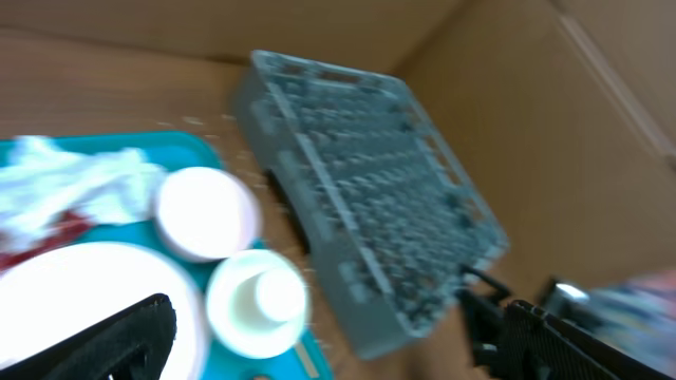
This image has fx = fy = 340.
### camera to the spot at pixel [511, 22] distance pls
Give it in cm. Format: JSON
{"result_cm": 86}

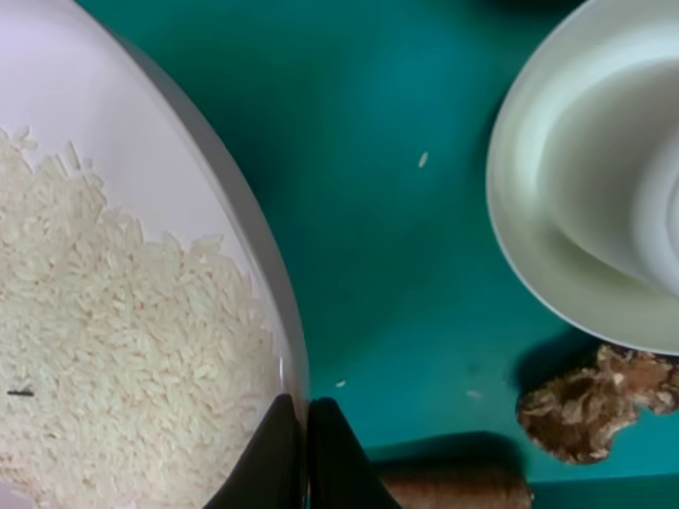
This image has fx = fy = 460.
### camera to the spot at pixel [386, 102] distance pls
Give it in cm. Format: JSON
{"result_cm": 20}

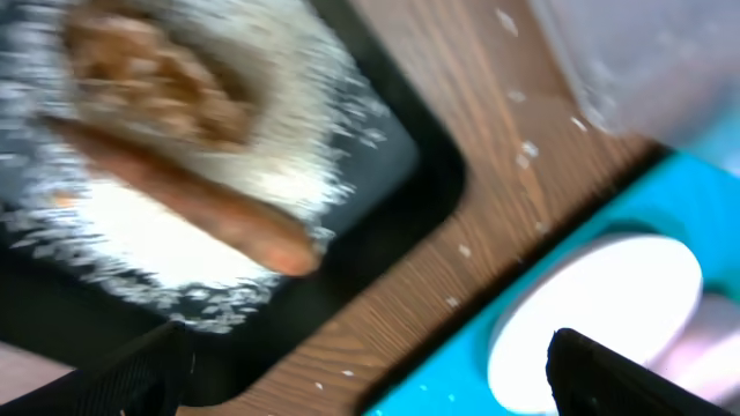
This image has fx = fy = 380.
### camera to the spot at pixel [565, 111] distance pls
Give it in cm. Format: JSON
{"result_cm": 22}

